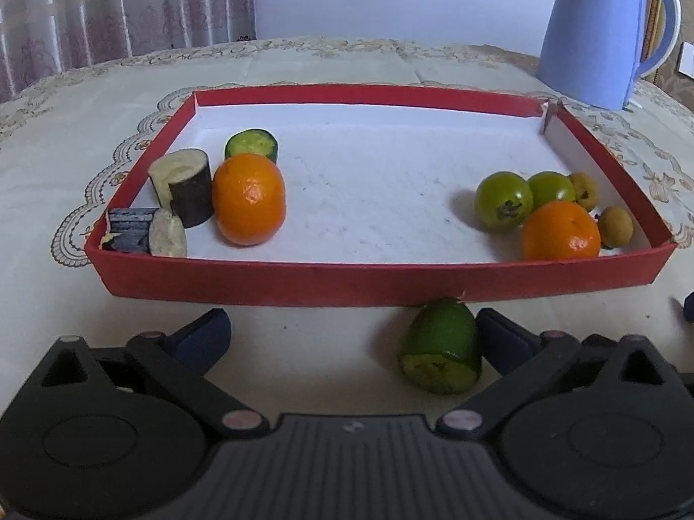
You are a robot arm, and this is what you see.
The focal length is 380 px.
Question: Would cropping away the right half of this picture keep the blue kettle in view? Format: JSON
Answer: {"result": "no"}

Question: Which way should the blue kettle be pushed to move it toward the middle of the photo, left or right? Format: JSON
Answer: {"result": "left"}

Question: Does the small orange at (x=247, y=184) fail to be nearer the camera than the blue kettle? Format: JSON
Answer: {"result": "no"}

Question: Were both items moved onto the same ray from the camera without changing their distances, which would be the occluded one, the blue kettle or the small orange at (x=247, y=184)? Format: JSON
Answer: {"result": "the blue kettle"}

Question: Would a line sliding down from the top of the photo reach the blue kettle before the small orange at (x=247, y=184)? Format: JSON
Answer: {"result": "yes"}

